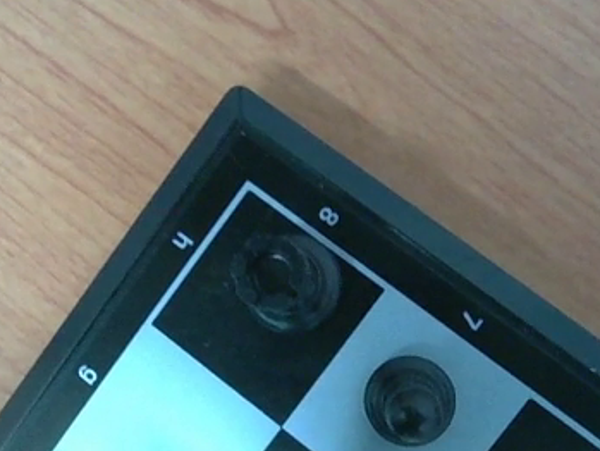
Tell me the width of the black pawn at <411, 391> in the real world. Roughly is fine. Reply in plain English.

About 15 millimetres, judging by the image.

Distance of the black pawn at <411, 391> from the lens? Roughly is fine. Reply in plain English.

The camera is 112 millimetres from the black pawn at <411, 391>.

